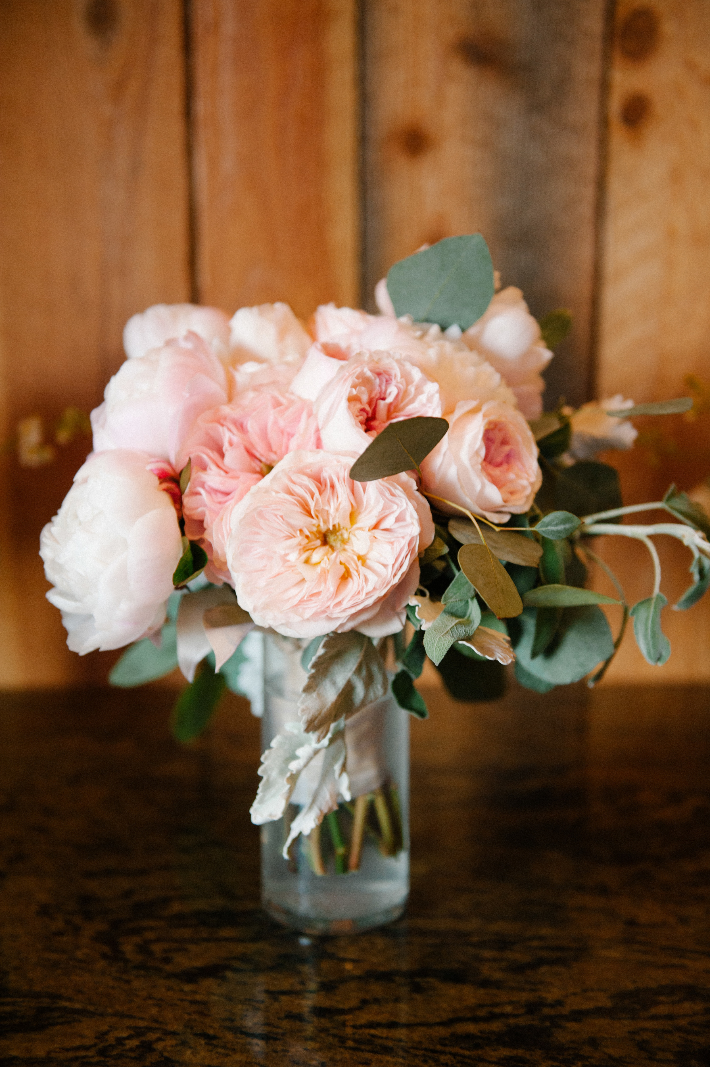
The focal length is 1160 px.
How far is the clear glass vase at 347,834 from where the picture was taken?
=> 70.3 cm
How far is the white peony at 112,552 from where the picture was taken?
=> 59.0 cm
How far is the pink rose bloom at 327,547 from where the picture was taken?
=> 58.5 cm
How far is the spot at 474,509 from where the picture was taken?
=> 60.1 cm
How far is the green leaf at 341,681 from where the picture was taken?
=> 60.8 cm
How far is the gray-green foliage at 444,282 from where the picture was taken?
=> 66.2 cm
